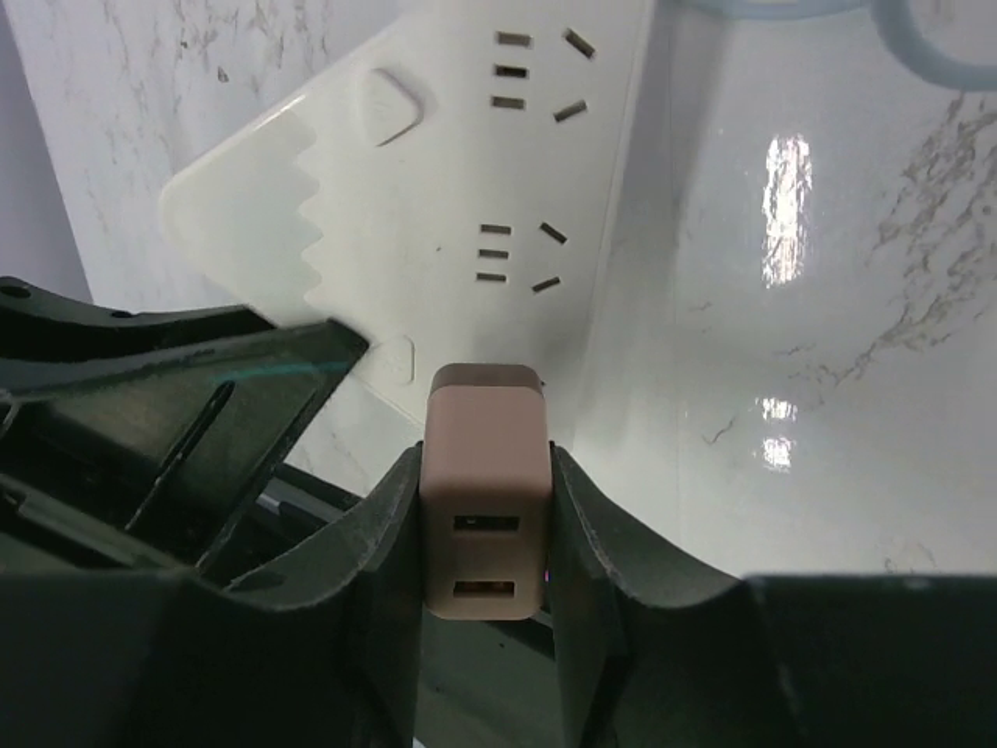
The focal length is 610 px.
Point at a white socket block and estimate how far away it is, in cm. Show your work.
Position in the image: (468, 172)
Edges: (209, 154), (611, 225)
Span in the image = sqrt((611 - 209)^2 + (225 - 154)^2) = 408 px
Physical span: about 9.8 cm
Depth = focal length * physical span / span in the image = 610 * 9.8 / 408 = 14.7 cm
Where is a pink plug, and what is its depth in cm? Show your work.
Position in the image: (485, 429)
Edges: (486, 365), (486, 619)
Span in the image = 619 - 365 = 254 px
Physical span: about 5.5 cm
Depth = focal length * physical span / span in the image = 610 * 5.5 / 254 = 13.2 cm
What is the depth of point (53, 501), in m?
0.155
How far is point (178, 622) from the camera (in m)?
0.034
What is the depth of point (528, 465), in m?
0.117
